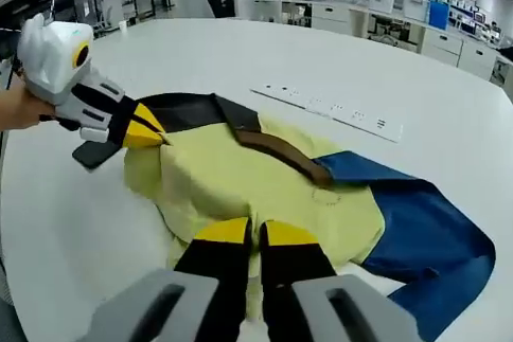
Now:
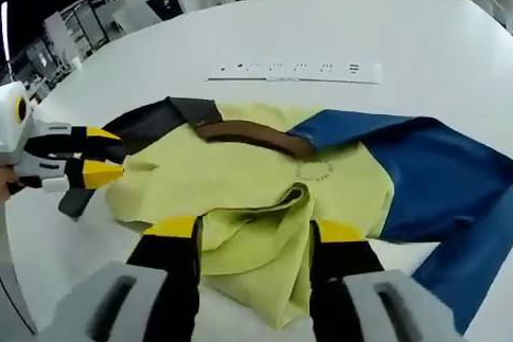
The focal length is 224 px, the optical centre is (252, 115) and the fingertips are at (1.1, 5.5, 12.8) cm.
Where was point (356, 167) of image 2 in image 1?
[359, 204]
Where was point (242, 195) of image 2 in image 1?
[261, 198]
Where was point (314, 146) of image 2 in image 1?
[331, 177]
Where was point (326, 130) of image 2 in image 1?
[345, 168]
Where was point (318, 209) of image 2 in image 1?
[321, 227]
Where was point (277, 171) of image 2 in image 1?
[294, 188]
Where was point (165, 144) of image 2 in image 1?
[200, 134]
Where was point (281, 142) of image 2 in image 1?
[306, 166]
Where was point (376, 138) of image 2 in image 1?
[382, 186]
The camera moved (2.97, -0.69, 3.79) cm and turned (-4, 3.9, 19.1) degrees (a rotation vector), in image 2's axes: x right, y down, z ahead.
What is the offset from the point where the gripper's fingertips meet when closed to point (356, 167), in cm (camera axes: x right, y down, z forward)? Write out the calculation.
In image 1: (359, 204)
Lens distortion: too large to triangulate
Estimated depth ≈ 18.5 cm
Right of the camera ≈ 9.6 cm
Down from the camera ≈ 4.8 cm
Offset = (right, down, depth) - fingertips = (9.6, 4.8, 18.5) - (1.1, 5.5, 12.8) = (8.5, -0.7, 5.7) cm
Between the fingers? no
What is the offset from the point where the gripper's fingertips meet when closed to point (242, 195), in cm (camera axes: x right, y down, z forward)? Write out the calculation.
In image 1: (261, 198)
Lens distortion: too large to triangulate
Estimated depth ≈ 19.8 cm
Right of the camera ≈ -0.9 cm
Down from the camera ≈ 7.4 cm
Offset = (right, down, depth) - fingertips = (-0.9, 7.4, 19.8) - (1.1, 5.5, 12.8) = (-2.0, 1.9, 7.0) cm
Between the fingers? no
